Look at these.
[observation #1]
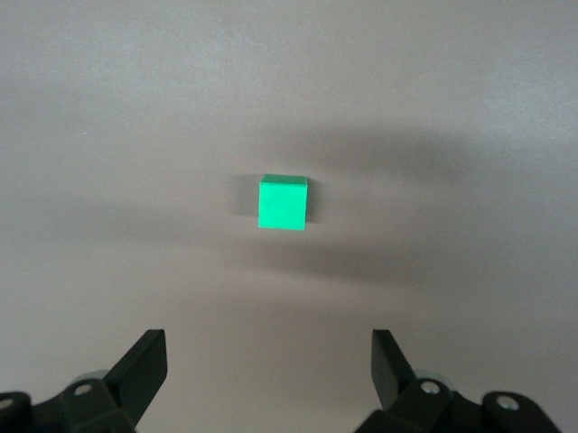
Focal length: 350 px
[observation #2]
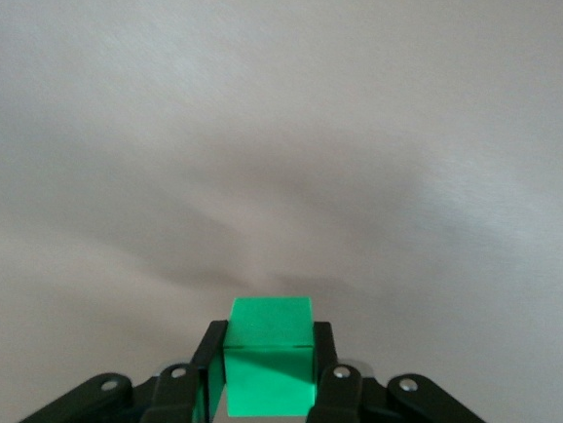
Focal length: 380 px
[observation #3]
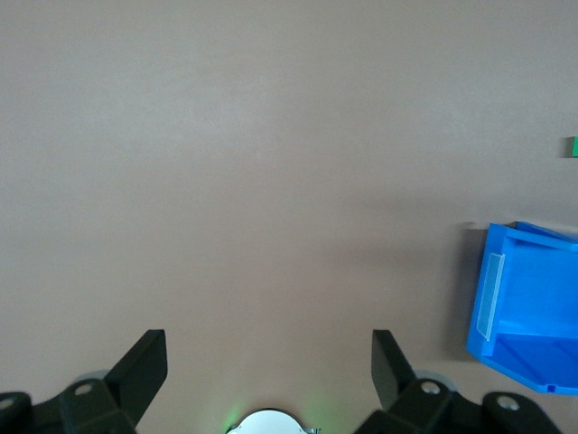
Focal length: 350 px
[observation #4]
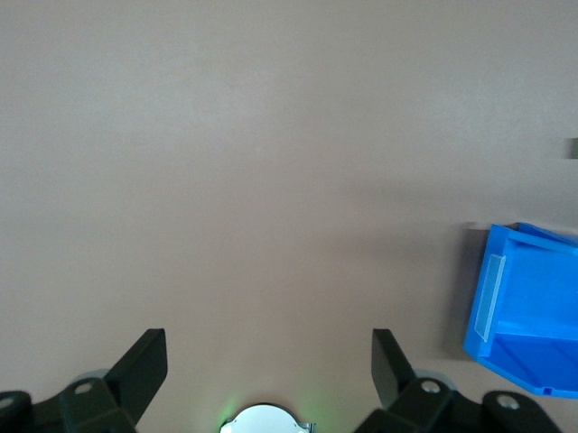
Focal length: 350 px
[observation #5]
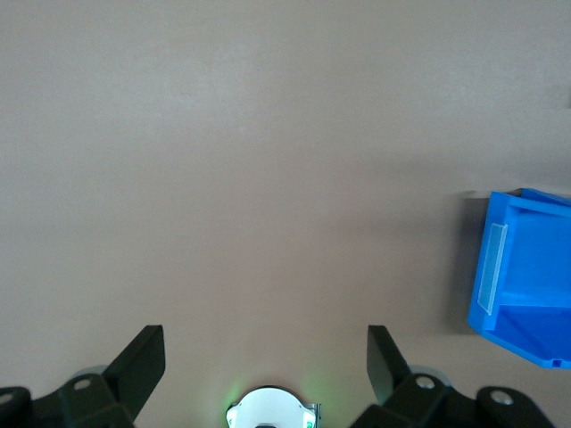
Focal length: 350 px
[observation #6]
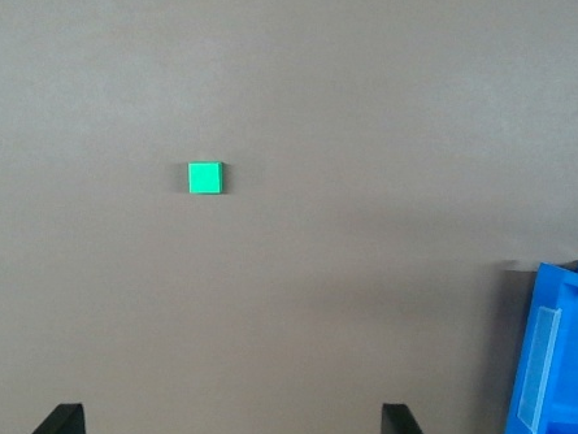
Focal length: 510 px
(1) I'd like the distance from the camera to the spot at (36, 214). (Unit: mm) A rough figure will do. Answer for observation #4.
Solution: Around 658 mm.
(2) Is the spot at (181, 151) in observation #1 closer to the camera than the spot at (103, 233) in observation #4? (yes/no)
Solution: Yes.
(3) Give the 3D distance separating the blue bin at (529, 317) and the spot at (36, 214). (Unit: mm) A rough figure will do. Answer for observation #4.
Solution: Around 952 mm.
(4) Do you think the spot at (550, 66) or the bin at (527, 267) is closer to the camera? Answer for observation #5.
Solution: The spot at (550, 66).
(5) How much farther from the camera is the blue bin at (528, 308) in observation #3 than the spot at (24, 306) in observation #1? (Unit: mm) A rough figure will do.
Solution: 322 mm.
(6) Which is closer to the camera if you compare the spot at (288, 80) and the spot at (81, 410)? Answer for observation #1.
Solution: The spot at (81, 410).
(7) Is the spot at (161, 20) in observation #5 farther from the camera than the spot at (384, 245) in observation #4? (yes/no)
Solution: No.
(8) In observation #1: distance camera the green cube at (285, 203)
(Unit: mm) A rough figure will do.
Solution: Around 248 mm.
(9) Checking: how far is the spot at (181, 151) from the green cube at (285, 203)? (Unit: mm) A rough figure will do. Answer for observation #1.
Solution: Around 99 mm.
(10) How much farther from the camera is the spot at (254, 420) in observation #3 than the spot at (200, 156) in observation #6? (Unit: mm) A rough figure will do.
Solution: 116 mm.
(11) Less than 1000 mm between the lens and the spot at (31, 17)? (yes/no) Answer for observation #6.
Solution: Yes.
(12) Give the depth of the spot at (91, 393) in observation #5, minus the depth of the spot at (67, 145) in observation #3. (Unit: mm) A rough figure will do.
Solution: -538 mm.
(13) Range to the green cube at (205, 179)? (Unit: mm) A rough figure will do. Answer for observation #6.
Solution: Around 574 mm.
